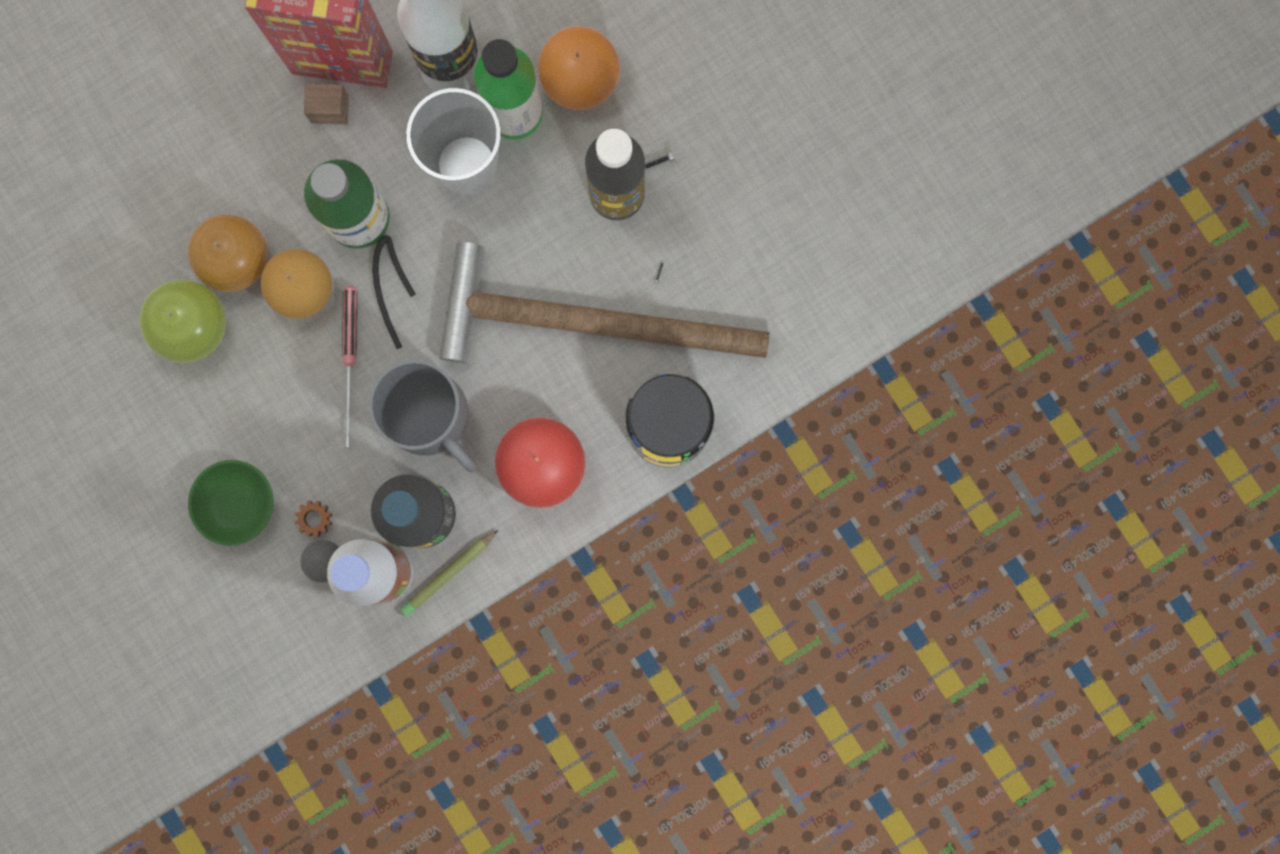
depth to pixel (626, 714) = 2.05 m.
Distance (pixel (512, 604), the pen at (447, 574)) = 0.63 m.
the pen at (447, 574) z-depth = 1.45 m.
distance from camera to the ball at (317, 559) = 1.42 m.
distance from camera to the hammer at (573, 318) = 1.45 m.
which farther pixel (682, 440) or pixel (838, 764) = Pixel (838, 764).
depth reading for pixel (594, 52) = 1.43 m.
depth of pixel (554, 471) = 1.39 m.
